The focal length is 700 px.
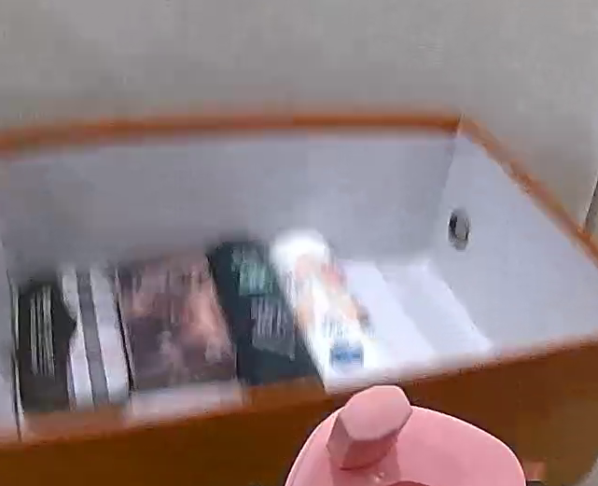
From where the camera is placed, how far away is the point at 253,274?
411 mm

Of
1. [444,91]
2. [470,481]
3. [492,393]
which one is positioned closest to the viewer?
[470,481]

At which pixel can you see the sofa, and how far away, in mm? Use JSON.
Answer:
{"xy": [212, 18], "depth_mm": 385}

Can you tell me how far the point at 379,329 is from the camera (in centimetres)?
43.0

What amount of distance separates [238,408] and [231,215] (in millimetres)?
221

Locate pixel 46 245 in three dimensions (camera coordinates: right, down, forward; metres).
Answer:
(-0.151, -0.002, 0.394)

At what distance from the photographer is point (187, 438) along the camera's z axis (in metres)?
0.216

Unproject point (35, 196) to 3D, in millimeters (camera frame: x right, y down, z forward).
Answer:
(-150, -30, 377)

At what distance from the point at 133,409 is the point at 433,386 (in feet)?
0.548

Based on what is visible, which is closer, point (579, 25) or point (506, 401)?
point (506, 401)

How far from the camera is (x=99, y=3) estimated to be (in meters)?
0.362

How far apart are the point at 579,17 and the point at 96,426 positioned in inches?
16.87

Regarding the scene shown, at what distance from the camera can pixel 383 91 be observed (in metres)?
0.432

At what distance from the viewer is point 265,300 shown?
0.398 m

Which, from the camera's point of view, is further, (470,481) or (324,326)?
(324,326)

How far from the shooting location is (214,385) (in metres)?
0.357

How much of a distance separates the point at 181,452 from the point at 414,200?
0.929ft

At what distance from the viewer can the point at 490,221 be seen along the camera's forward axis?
41.2cm

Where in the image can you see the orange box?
(248,467)
